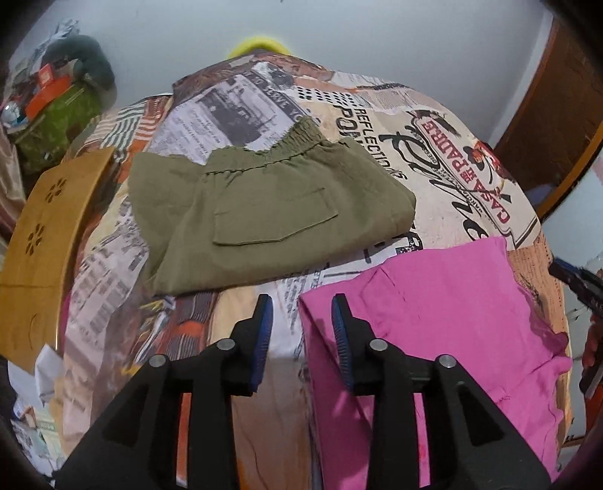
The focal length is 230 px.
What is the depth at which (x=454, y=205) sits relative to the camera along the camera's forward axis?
270mm

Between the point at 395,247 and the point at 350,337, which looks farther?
the point at 395,247

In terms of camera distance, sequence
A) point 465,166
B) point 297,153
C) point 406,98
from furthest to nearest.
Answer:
point 406,98
point 465,166
point 297,153

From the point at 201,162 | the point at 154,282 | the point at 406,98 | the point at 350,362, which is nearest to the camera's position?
the point at 350,362

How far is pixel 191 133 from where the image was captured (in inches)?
12.93

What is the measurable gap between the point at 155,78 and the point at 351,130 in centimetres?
123.4

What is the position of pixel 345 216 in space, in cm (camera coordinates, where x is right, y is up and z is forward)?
(3.8, 2.4, 20.9)

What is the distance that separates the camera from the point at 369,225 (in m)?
0.198

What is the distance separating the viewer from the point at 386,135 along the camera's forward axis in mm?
373

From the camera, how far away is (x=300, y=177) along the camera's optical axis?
24.4 centimetres

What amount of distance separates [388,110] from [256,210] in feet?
1.230

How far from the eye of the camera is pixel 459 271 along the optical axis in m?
0.212

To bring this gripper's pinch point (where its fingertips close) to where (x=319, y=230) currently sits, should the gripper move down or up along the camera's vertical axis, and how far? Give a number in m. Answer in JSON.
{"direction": "up", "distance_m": 0.045}

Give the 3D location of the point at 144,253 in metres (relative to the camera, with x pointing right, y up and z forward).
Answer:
(-0.174, -0.011, 0.211)

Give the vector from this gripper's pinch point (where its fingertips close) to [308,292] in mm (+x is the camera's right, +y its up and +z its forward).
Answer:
(5, -6, 56)

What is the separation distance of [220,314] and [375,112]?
44.1cm

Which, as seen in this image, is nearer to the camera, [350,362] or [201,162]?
[350,362]

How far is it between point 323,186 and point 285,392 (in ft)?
0.637

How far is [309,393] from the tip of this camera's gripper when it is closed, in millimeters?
73

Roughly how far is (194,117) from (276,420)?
0.451 m

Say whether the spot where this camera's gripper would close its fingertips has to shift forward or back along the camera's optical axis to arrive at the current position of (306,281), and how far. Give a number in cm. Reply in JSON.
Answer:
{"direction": "forward", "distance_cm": 7.5}

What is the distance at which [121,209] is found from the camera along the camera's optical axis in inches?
10.30

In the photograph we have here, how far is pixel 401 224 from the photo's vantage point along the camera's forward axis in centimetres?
20.1

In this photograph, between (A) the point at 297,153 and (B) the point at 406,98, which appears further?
(B) the point at 406,98

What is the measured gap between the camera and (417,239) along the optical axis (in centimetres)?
23.5

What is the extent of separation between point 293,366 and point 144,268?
0.594ft

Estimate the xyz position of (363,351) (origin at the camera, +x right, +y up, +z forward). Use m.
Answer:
(0.023, -0.040, 0.078)
